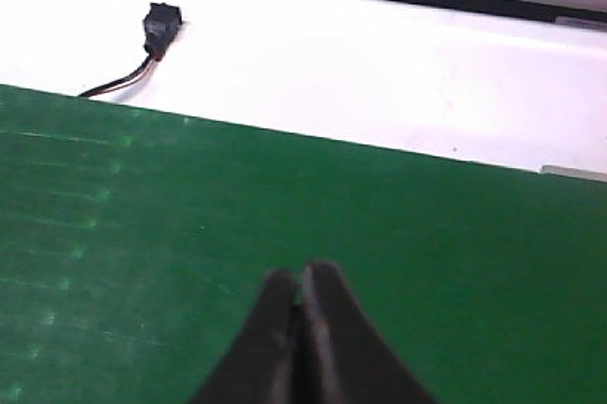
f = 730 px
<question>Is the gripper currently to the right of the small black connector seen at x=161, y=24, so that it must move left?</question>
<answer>yes</answer>
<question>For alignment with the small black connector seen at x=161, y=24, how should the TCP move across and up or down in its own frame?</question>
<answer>left by 9.1 centimetres and down by 3.2 centimetres</answer>
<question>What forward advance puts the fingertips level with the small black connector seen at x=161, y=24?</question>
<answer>36.5 centimetres</answer>
